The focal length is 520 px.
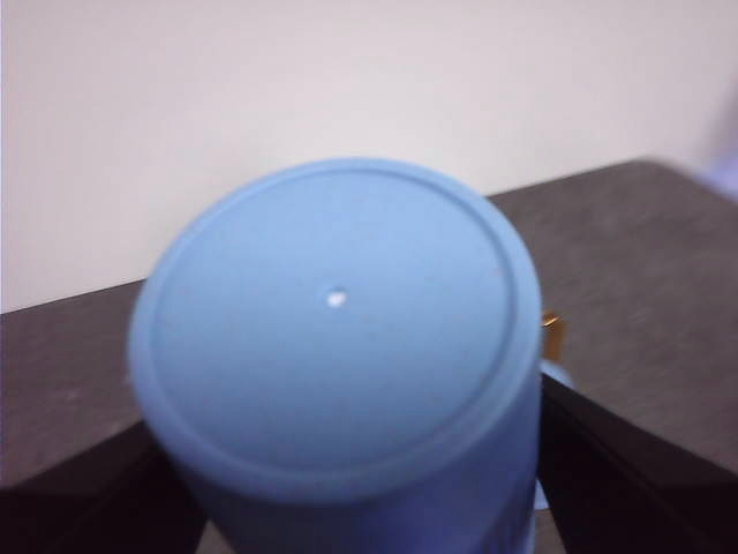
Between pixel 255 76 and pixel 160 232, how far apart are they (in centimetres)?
25.8

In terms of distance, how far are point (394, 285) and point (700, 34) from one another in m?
1.04

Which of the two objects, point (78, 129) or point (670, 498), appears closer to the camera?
point (670, 498)

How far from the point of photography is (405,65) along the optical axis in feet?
2.39

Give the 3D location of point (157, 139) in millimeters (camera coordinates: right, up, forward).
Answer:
(-281, 178, 672)

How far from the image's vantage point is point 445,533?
0.249ft

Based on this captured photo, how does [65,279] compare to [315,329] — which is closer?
[315,329]

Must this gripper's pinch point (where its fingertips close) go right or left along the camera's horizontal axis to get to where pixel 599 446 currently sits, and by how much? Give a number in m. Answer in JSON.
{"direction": "right", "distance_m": 0.039}

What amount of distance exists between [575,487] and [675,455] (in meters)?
0.02

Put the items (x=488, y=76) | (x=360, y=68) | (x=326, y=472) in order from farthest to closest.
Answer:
1. (x=488, y=76)
2. (x=360, y=68)
3. (x=326, y=472)

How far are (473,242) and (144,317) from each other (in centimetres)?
5.2

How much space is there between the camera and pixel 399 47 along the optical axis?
71.3cm

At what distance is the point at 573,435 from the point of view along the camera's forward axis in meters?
0.10

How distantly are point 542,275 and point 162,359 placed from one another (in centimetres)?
73.0

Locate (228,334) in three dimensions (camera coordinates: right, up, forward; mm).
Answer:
(-22, -8, 77)

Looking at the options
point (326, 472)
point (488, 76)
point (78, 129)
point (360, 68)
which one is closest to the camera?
point (326, 472)

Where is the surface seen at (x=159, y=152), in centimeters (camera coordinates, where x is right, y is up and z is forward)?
(-28.3, 16.3, 68.4)

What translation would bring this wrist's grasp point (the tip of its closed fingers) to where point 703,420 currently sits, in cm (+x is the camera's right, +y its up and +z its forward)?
(34.2, -12.3, 41.9)

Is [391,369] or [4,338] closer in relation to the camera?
[391,369]

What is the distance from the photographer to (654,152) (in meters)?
1.01

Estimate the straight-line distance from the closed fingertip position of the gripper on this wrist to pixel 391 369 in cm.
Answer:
6.2

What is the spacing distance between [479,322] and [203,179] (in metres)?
0.71

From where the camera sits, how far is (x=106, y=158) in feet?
2.19

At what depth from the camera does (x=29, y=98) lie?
603mm

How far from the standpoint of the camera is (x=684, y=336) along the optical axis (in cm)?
64.9

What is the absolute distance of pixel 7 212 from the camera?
2.174 feet

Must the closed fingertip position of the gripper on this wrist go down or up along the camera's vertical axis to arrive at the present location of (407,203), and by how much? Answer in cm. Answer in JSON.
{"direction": "up", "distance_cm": 3.9}
